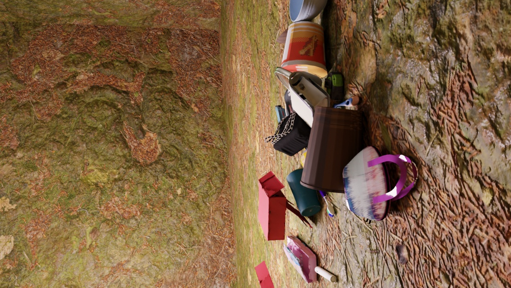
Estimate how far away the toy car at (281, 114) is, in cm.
133.0
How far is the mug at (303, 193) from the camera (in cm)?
120.1
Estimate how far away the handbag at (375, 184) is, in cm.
76.9
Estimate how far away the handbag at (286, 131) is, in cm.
118.1
